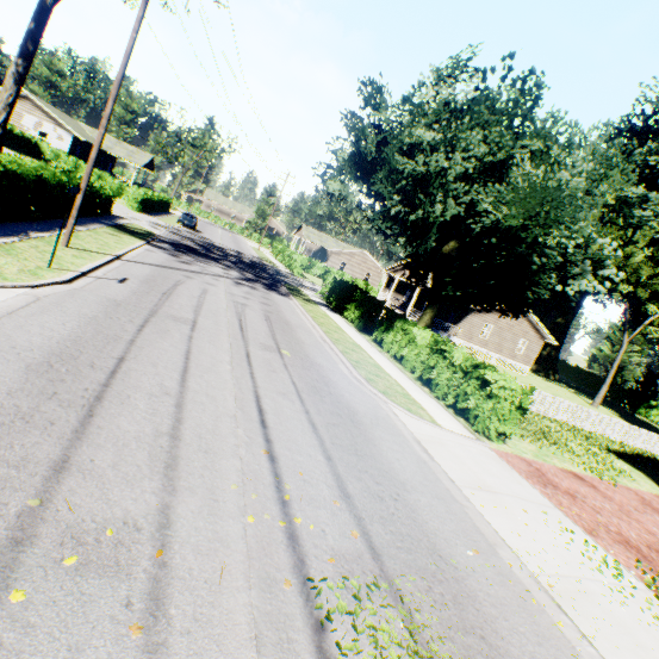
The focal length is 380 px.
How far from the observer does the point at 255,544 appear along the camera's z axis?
4.53 metres

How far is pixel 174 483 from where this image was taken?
4894 millimetres

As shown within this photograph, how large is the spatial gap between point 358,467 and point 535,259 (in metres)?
9.48

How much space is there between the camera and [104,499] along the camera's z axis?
4234 millimetres

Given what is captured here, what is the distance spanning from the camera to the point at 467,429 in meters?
12.3

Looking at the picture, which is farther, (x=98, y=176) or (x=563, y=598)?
(x=98, y=176)

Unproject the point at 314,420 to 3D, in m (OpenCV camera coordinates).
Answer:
(-0.33, 1.93, 8.33)

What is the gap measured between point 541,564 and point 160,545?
6.14 metres

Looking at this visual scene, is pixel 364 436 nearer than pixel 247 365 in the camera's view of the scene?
Yes

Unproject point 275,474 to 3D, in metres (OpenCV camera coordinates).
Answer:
(-0.81, 2.20, 5.93)

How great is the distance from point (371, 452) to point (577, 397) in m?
44.5

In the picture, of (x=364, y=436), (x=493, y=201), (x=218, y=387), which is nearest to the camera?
(x=218, y=387)

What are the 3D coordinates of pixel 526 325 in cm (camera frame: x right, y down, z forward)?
(2033, -44, 3921)

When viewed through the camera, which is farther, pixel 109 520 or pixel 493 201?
pixel 493 201

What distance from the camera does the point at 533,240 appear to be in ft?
40.0

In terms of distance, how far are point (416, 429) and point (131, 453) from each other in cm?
738

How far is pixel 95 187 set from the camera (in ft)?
72.6

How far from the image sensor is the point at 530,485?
10.1 meters

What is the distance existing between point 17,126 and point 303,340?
154 feet

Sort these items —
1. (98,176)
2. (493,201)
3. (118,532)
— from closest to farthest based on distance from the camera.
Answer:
(118,532) < (493,201) < (98,176)

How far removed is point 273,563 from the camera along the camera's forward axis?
14.4 feet

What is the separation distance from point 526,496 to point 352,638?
693 centimetres

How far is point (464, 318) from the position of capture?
123ft
